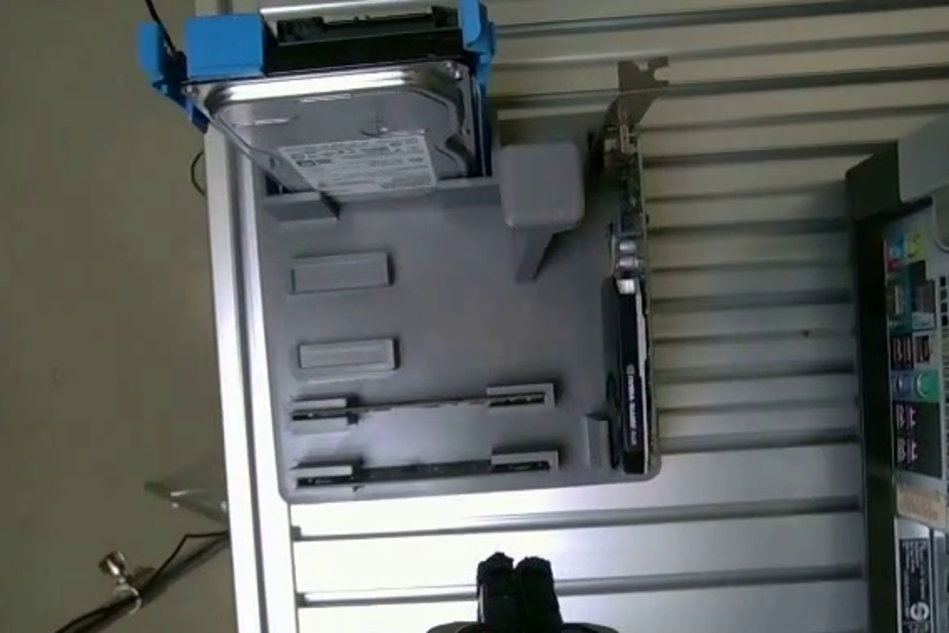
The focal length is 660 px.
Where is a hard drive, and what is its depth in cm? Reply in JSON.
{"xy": [350, 152], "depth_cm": 28.1}
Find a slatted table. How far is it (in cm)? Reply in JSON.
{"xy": [598, 543], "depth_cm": 37.8}
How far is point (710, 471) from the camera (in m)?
0.374
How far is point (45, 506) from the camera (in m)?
1.269
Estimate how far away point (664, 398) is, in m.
0.374
